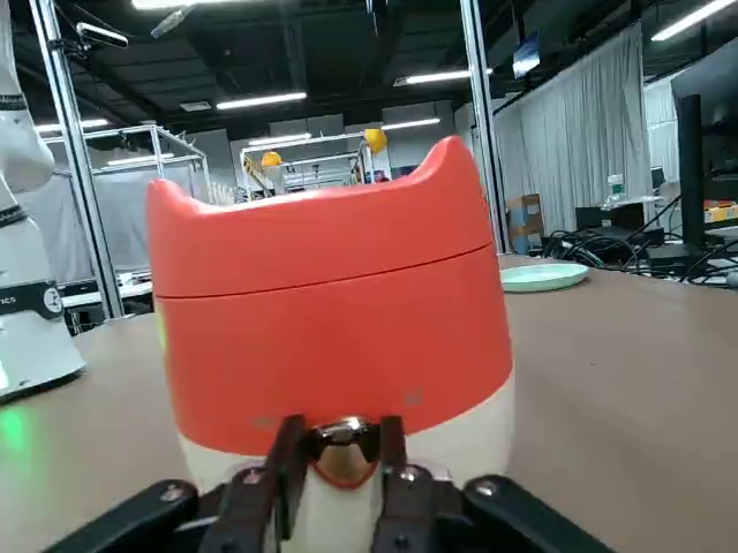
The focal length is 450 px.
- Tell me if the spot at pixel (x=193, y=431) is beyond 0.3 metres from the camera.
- No.
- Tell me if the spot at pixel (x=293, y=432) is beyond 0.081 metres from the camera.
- Yes.
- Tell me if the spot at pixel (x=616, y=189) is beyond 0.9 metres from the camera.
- Yes.
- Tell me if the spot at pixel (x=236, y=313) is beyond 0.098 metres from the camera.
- Yes.
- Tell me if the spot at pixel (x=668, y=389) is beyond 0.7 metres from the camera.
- No.
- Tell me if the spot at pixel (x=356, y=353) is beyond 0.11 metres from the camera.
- Yes.
